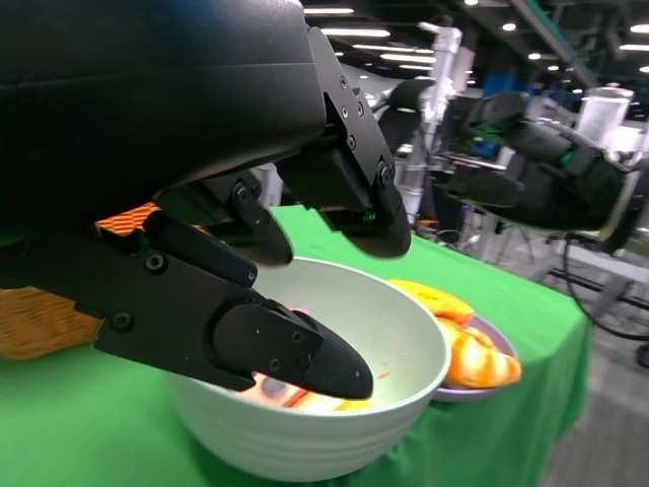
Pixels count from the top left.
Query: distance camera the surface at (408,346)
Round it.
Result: The distance from the camera to the surface at (408,346) is 29 centimeters.
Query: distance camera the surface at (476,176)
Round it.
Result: The distance from the camera to the surface at (476,176) is 32 centimeters.
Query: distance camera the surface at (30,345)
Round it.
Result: The distance from the camera to the surface at (30,345) is 32 centimeters.
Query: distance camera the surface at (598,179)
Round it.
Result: The distance from the camera to the surface at (598,179) is 30 centimeters.
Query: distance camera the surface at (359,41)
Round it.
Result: The distance from the camera to the surface at (359,41) is 546 centimeters.
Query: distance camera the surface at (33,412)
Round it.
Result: The distance from the camera to the surface at (33,412) is 27 centimeters.
